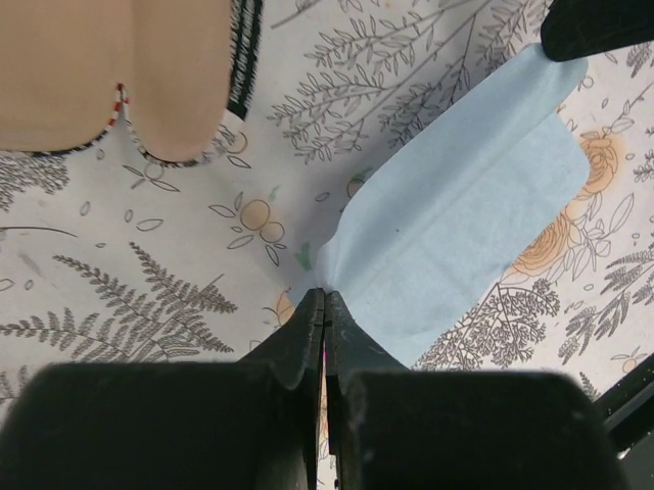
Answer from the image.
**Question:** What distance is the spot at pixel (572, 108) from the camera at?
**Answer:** Its depth is about 17.7 cm.

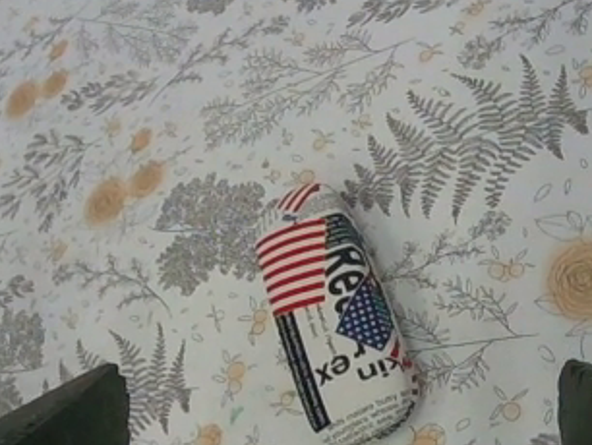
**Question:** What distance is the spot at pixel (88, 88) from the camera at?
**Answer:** Its depth is about 66.3 cm.

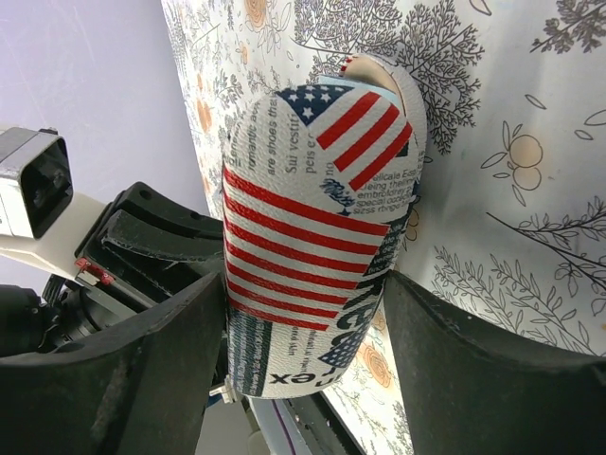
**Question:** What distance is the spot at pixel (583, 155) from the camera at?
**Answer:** Its depth is about 9.4 cm.

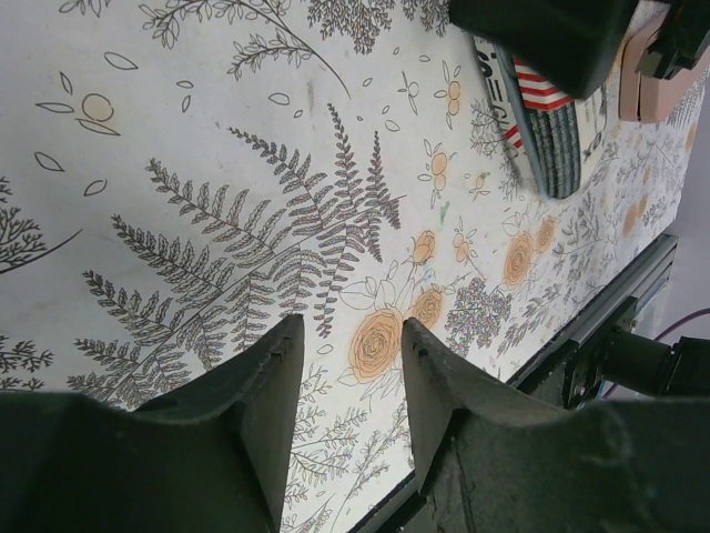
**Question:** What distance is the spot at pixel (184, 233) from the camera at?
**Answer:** Its depth is about 14.1 cm.

